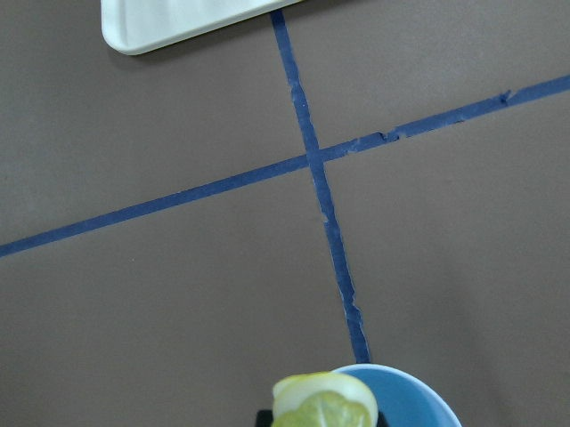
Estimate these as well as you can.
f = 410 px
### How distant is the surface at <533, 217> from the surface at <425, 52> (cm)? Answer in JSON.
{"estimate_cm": 13.4}

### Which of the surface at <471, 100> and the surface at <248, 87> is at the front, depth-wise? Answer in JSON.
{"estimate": "surface at <471, 100>"}

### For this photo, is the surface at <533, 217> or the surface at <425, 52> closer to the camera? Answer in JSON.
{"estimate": "surface at <533, 217>"}

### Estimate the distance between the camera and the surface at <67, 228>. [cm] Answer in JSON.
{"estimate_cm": 33.1}

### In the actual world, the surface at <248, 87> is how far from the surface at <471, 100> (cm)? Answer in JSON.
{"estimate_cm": 16.0}

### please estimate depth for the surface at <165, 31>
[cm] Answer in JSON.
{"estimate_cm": 35.2}

